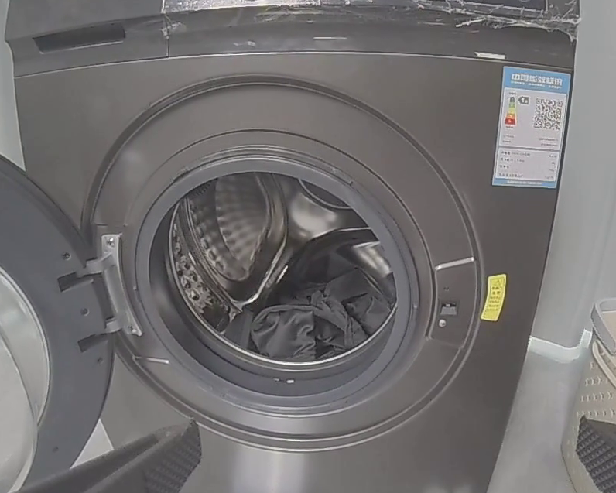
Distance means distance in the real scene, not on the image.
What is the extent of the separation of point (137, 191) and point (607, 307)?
0.766 m

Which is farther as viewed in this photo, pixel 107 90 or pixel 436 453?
pixel 436 453

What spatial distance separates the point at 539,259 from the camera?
36.8 cm

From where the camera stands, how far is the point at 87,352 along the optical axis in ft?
1.454

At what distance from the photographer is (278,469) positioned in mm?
551

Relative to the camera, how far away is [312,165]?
38.1 cm

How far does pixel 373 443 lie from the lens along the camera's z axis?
501 mm

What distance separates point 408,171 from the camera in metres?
0.367

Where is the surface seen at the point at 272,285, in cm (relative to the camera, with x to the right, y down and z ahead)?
(-6.9, 7.4, 77.8)

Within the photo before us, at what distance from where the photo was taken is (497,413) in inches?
17.85

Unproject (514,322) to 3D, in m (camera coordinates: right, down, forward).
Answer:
(0.222, 0.086, 0.399)

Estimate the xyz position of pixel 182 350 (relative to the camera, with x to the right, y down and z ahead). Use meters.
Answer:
(-0.161, 0.130, 0.502)

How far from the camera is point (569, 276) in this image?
937 millimetres

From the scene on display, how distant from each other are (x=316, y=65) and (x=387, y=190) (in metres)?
0.135

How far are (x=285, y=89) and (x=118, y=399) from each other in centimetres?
48.5

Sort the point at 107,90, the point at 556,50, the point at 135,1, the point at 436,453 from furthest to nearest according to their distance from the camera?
the point at 436,453, the point at 107,90, the point at 135,1, the point at 556,50

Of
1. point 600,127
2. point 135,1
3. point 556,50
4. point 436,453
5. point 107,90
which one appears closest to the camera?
point 556,50

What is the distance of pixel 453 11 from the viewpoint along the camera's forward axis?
28.6 cm

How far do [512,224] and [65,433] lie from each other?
561 mm

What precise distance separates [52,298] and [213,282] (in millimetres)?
395

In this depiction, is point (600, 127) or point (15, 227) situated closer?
point (15, 227)

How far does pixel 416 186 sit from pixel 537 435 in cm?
72.7

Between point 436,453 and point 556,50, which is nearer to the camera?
point 556,50
